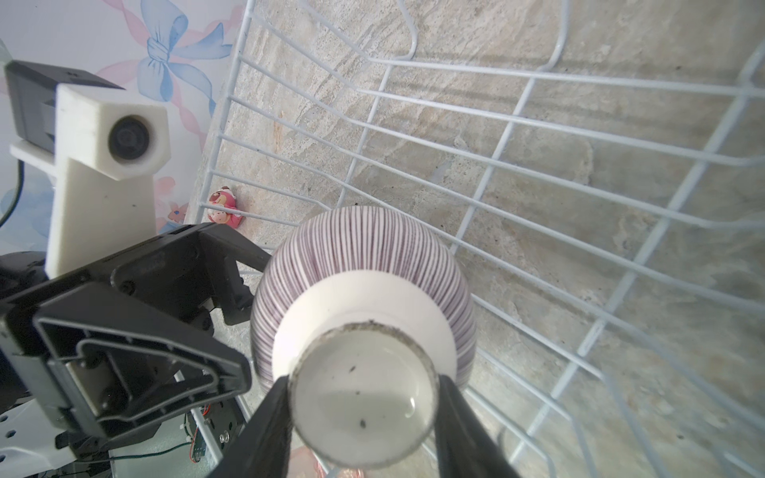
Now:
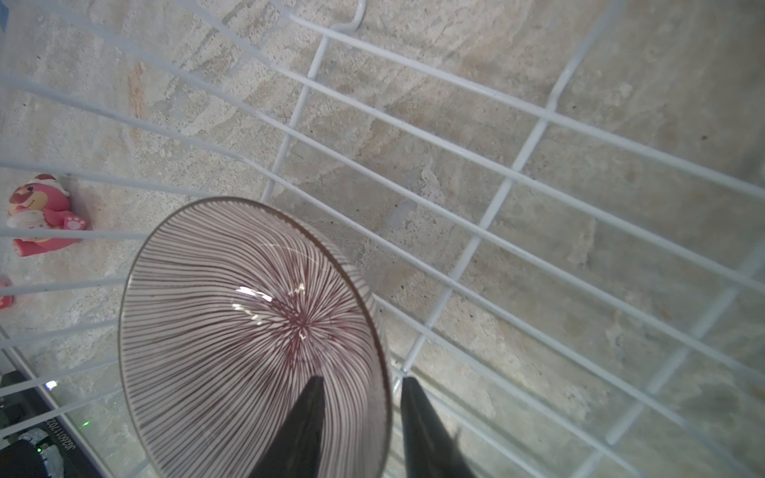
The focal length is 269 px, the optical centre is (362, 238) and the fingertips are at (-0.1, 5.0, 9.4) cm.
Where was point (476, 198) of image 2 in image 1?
[494, 151]
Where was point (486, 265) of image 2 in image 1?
[505, 199]
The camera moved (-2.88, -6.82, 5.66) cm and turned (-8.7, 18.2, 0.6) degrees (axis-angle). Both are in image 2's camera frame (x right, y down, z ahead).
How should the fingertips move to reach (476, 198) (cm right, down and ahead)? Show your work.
In image 1: (494, 151)
Lens distortion: small
With the camera's turn undone = (494, 151) rotated by (8.7, -18.2, -0.6) degrees = (403, 113)
Disparity in y = 113 - 198 = -85 px
Pixels from centre = 113 - 238 = -125 px
Depth = (focal length × move down - pixels from centre × move ahead) / disparity = (269 × (-6.82) - (-125) × 5.66) / (-85) = (-1834.58 - (-707.5)) / (-85) = -1127.08 / (-85) = 13.3 cm
Right of the camera ≈ 5.6 cm
Down from the camera ≈ -1.8 cm
Offset = (right, down, depth) - fingertips = (5.6, -1.8, 13.3) - (-0.1, 5.0, 9.4) = (5.7, -6.8, 3.9) cm
If I closed now, would that point be between the fingertips? no
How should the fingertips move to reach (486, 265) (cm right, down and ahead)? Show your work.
In image 1: (505, 199)
Lens distortion: small
With the camera's turn undone = (505, 199) rotated by (8.7, -18.2, -0.6) degrees = (411, 161)
Disparity in y = 161 - 265 = -104 px
Pixels from centre = 161 - 238 = -77 px
Depth = (focal length × move down - pixels from centre × move ahead) / disparity = (269 × (-6.82) - (-77) × 5.66) / (-104) = (-1834.58 - (-435.82)) / (-104) = -1398.76 / (-104) = 13.4 cm
Right of the camera = (x - centre x) × depth / focal length = (486 - 362) × 13.4 / 269 = 6.2 cm
Down from the camera = (y - centre y) × depth / focal length = (265 - 238) × 13.4 / 269 = 1.3 cm
Offset = (right, down, depth) - fingertips = (6.2, 1.3, 13.4) - (-0.1, 5.0, 9.4) = (6.3, -3.7, 4.0) cm
If I closed now, would that point be between the fingertips? no
